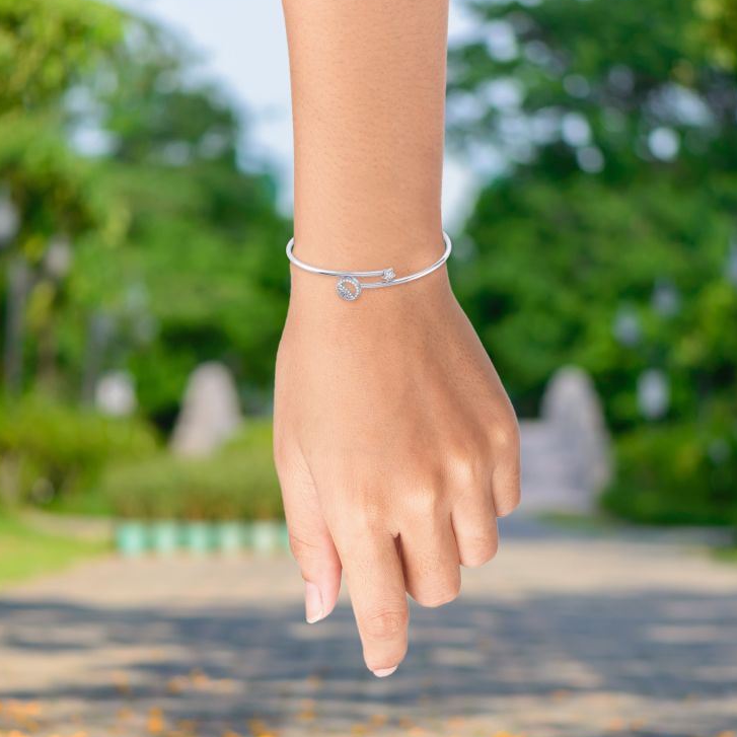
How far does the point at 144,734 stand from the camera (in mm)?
6293

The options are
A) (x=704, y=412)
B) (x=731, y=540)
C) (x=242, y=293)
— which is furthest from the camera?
(x=242, y=293)

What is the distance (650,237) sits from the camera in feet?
111

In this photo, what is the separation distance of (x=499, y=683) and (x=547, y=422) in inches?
1204

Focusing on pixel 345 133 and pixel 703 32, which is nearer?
pixel 345 133

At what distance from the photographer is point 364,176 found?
0.92 m

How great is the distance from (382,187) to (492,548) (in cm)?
25

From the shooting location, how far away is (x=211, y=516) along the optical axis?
1915 centimetres

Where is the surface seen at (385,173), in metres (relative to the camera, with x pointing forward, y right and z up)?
(0.92, 0.01, 0.13)

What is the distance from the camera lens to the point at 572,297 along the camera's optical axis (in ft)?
123

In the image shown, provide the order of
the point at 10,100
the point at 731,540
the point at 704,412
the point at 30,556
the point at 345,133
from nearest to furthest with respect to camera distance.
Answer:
1. the point at 345,133
2. the point at 10,100
3. the point at 30,556
4. the point at 731,540
5. the point at 704,412

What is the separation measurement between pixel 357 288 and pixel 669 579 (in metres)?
14.3

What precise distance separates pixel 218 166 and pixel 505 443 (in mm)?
39425

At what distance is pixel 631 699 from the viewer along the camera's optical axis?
7308 millimetres

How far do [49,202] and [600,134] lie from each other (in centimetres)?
1691

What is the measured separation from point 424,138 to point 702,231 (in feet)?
107

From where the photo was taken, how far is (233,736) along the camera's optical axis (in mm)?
6238

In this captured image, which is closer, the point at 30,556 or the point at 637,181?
the point at 30,556

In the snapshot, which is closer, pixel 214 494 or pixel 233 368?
pixel 214 494

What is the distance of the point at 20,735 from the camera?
20.2ft

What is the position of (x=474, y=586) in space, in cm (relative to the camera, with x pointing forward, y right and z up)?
(1392, 105, -214)

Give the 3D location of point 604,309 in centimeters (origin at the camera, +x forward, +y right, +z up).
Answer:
(3721, 622, 155)

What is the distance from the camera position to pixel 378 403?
0.93m
